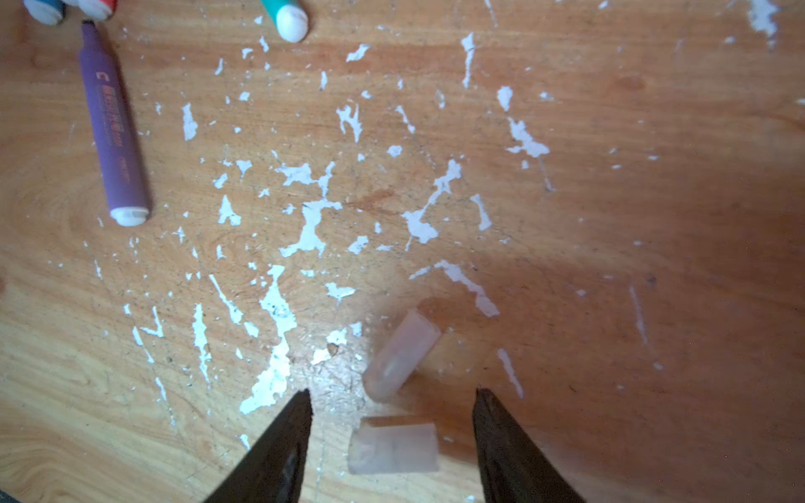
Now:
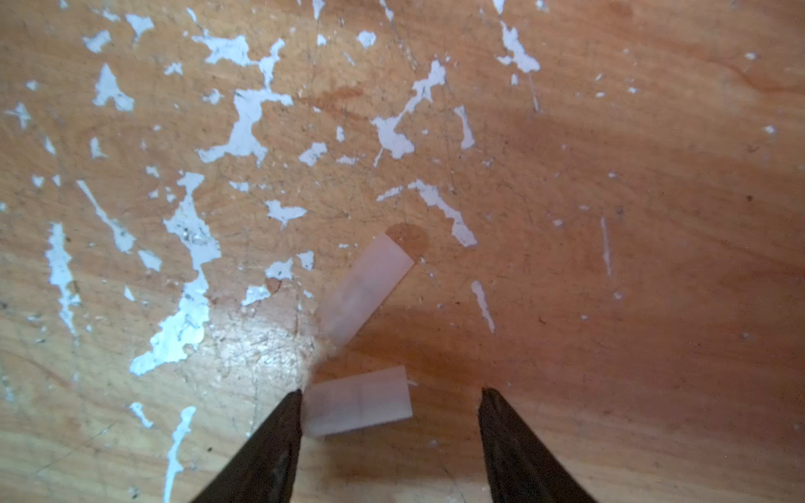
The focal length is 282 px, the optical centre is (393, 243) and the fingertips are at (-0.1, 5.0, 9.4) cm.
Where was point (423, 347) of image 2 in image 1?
[455, 407]
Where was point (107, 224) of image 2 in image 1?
[226, 304]
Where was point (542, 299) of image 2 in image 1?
[571, 367]
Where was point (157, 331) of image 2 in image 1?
[256, 382]
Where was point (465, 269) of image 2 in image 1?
[490, 338]
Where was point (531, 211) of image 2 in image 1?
[552, 283]
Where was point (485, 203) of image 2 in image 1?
[505, 277]
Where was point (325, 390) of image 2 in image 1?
[367, 436]
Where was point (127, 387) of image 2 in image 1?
[238, 422]
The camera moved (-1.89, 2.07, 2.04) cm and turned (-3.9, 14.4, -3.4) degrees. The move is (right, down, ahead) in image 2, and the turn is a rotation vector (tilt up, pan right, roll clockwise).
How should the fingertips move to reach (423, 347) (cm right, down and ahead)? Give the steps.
Same point in image 1: (455, 407)
Lens distortion: small
Corrected for the turn = (455, 407) rotated by (3.9, -14.4, 3.4) degrees = (374, 381)
Shift in x = 374 - 423 = -49 px
Pixels from centre = 374 - 393 = -19 px
Depth = (focal length * move right - pixels from centre * move ahead) / shift = (282 * (-1.89) - (-19) * 2.04) / (-49) = (-532.98 - (-38.76)) / (-49) = -494.22 / (-49) = 10.1 cm
Right of the camera ~ 1.1 cm
Down from the camera ~ 3.5 cm
Offset = (right, down, depth) - fingertips = (1.1, 3.5, 10.1) - (-0.1, 5.0, 9.4) = (1.2, -1.5, 0.7) cm
Between the fingers? maybe
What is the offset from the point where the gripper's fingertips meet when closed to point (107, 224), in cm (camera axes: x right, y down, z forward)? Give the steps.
Same point in image 1: (226, 304)
Lens distortion: small, but non-square pixels can throw off triangulation
Depth by eye ~ 10.1 cm
Right of the camera = (x - centre x) * depth / focal length = (107 - 393) * 10.1 / 282 = -10.2 cm
Down from the camera = (y - centre y) * depth / focal length = (224 - 243) * 10.1 / 282 = -0.7 cm
Offset = (right, down, depth) - fingertips = (-10.2, -0.7, 10.1) - (-0.1, 5.0, 9.4) = (-10.1, -5.7, 0.7) cm
Between the fingers? no
